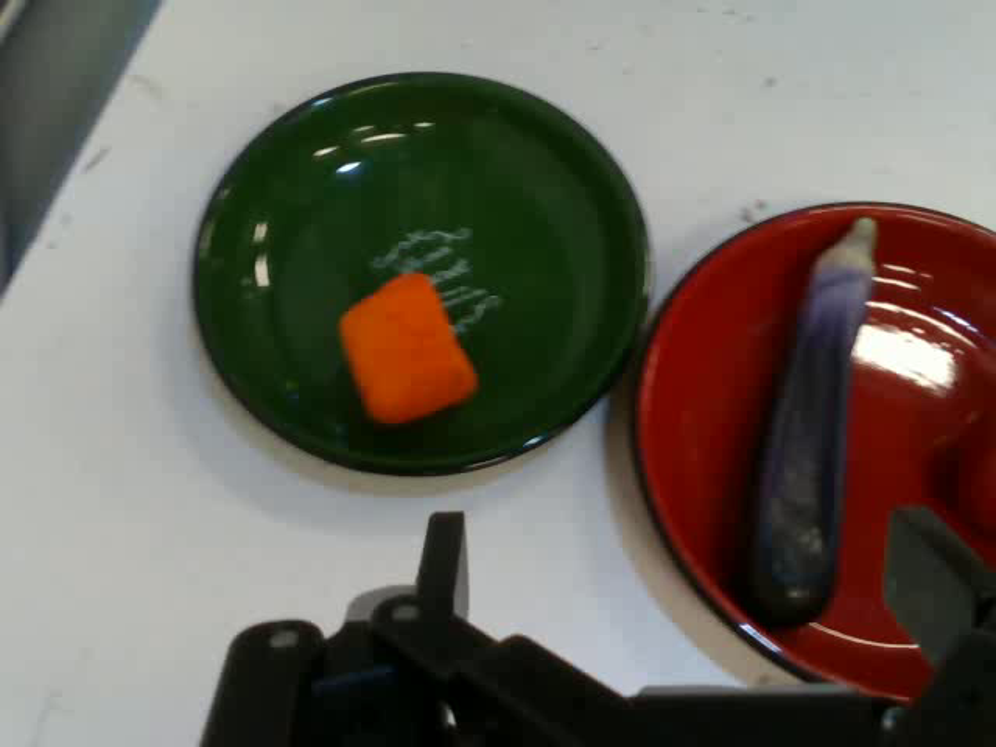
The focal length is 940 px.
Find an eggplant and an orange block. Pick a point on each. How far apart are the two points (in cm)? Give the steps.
Eggplant: pixel (810, 452), depth ~ 42.5 cm
Orange block: pixel (406, 350), depth ~ 41.9 cm
Offset across the image ~ 18.6 cm
Depth offset = 42.5 - 41.9 = 0.6 cm
Straight-line distance = sqrt(offset across the image**2 + depth offset**2) = sqrt(18.6**2 + 0.6**2) = 18.6 cm
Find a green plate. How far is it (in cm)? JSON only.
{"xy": [514, 173], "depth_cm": 51.4}
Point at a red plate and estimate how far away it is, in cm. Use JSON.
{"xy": [685, 391], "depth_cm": 46.1}
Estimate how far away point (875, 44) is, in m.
0.573
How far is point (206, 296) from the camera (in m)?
0.457
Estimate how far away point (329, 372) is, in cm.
46.5
